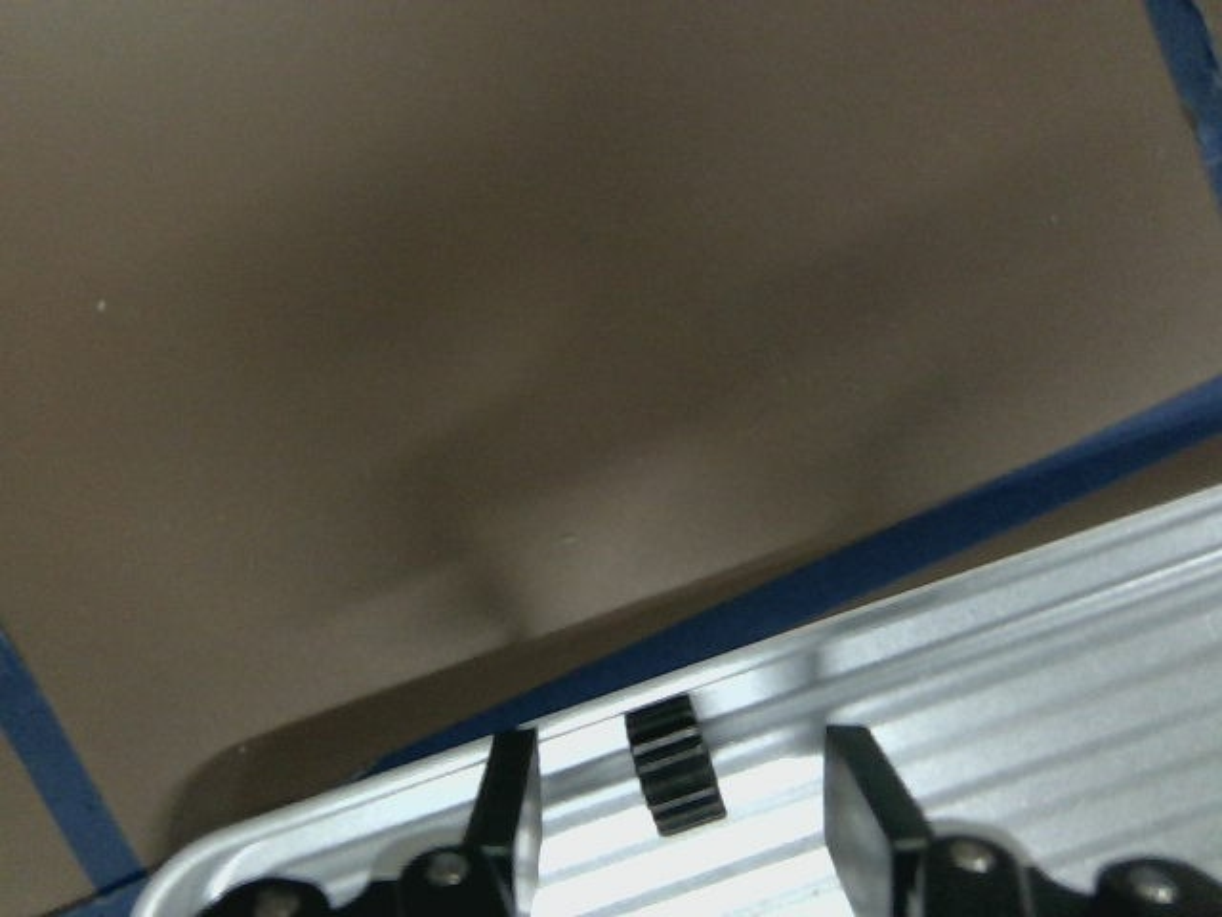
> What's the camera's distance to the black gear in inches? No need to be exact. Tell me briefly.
I'd estimate 6 in.
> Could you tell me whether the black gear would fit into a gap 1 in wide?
Yes
